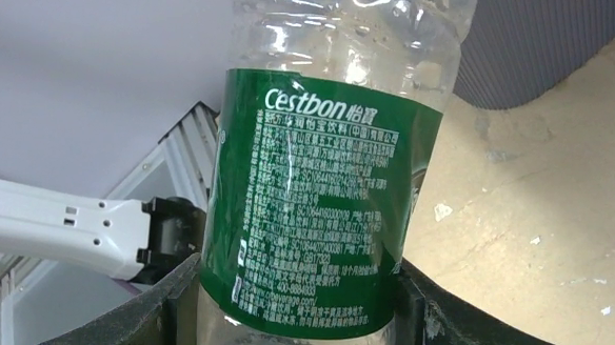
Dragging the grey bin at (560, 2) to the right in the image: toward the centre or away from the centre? away from the centre
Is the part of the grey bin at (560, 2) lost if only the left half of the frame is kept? yes
